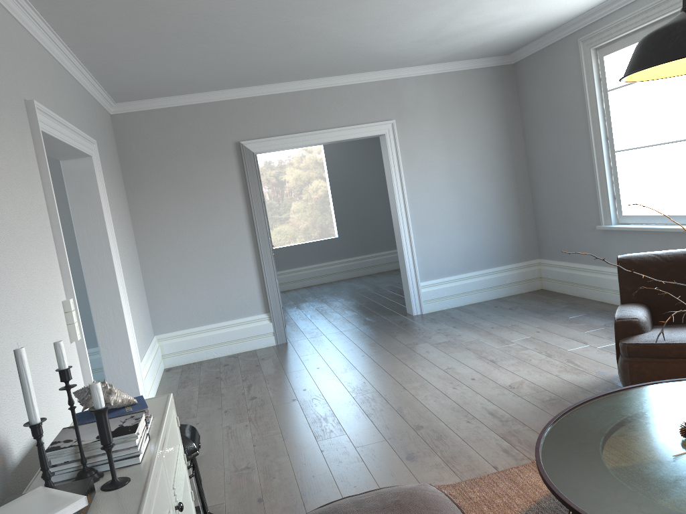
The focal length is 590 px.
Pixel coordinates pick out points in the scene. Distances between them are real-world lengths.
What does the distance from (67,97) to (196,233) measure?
7.62 feet

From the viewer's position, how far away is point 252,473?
336 centimetres

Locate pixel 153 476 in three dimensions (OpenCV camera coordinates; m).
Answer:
(-0.55, 0.64, 1.71)

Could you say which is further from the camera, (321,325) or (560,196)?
(321,325)

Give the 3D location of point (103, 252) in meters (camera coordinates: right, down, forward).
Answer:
(-1.84, 0.00, 4.57)

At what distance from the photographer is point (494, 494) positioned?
8.86 feet

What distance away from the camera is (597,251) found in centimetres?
596

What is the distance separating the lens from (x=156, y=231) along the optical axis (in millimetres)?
6127

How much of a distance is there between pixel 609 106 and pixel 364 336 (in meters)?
3.22

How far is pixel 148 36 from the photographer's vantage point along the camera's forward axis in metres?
4.03

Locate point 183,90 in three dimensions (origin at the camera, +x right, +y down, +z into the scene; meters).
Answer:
(-1.57, -1.60, 5.84)

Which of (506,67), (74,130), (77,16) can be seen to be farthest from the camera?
(506,67)

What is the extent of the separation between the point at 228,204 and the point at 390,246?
507cm

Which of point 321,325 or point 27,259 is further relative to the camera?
point 321,325

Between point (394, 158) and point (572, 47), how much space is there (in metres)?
2.07

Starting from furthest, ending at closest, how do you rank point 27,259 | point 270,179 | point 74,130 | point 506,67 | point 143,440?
1. point 270,179
2. point 506,67
3. point 74,130
4. point 27,259
5. point 143,440

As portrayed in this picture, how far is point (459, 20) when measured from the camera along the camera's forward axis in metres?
4.92

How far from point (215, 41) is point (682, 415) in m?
3.79

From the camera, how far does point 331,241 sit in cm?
1063

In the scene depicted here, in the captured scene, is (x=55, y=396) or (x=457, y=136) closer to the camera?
(x=55, y=396)

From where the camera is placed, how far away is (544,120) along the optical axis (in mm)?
6454

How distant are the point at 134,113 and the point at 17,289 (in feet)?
13.2

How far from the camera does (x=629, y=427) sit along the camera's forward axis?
209 centimetres
